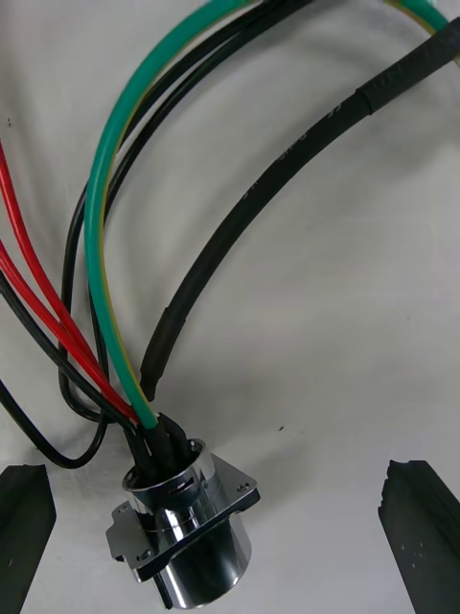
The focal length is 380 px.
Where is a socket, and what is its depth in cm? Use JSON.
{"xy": [196, 556], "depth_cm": 8.1}
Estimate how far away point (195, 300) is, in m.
0.085
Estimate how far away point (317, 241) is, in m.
0.091
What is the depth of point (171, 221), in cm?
8.4
